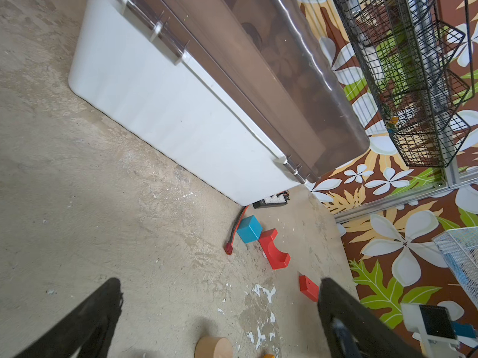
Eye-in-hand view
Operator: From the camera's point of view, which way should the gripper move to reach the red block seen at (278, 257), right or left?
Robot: right
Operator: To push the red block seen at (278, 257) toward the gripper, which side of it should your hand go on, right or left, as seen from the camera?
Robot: right
